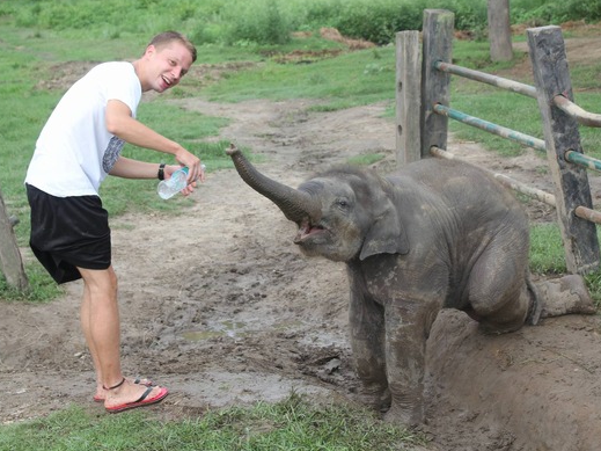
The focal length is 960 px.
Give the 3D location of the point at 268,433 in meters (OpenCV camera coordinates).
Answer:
(-0.16, 1.02, 4.70)

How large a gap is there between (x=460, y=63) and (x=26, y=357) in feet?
42.0

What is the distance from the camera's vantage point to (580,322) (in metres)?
5.90

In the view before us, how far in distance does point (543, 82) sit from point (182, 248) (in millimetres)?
3901

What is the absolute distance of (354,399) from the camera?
586 cm

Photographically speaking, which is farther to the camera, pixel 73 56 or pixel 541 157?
pixel 73 56

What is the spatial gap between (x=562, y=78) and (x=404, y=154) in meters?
2.13

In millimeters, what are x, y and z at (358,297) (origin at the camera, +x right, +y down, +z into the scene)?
(335, 416, 5519)

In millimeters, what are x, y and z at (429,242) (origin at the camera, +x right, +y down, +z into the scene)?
(697, 94, 5164)

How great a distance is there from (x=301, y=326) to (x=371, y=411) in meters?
1.87

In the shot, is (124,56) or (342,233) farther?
(124,56)

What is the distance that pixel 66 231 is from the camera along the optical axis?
4.97m

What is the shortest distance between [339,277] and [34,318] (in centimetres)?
237

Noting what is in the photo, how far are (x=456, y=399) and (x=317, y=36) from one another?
74.7 feet

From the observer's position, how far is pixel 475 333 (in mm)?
6068

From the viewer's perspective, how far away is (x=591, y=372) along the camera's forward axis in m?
5.35

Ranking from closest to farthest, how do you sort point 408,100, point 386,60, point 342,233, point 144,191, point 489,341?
point 342,233 → point 489,341 → point 408,100 → point 144,191 → point 386,60

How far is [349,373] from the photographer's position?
21.1 ft

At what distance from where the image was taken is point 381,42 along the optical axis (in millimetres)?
27636

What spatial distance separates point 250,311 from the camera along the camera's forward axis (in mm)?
7638

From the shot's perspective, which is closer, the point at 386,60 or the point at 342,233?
the point at 342,233

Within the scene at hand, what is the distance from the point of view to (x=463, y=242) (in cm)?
552

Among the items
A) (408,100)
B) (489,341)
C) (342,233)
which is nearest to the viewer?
(342,233)
